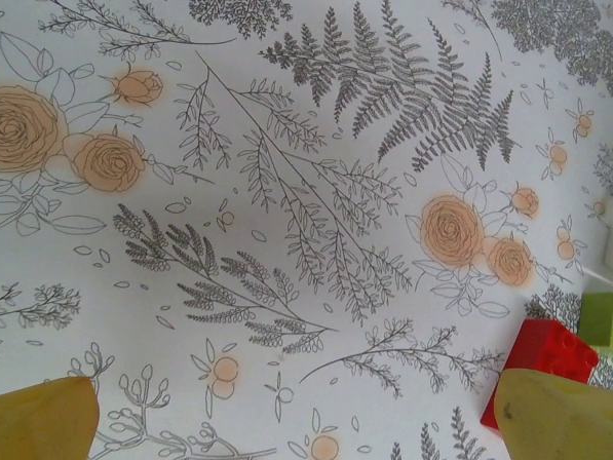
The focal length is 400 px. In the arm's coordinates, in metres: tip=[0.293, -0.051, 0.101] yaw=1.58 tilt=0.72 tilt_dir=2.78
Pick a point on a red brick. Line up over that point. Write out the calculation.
Red brick: pixel (544, 354)
Spot straight below the gripper: (234, 366)
Gap right in the picture ~ 0.152 m
Gap up in the picture ~ 0.001 m
Picture right, in the arm's axes = (cos(yaw), sin(yaw)) = (cos(1.58), sin(1.58)) = (-0.009, 1.000)
Picture up, in the arm's axes = (-sin(yaw), cos(yaw)) = (-1.000, -0.009)
Move = gap right * picture right + gap up * picture up = 0.152 * (-0.009, 1.000) + 0.001 * (-1.000, -0.009) = (-0.002, 0.152) m
Goal = tip + move = (0.293, -0.051) + (-0.002, 0.152) = (0.291, 0.101) m
Length of the move = sqrt((-0.002)**2 + 0.152**2) = 0.152 m
Lined up already (within 0.02 m)? 0.152 >= 0.02, so no
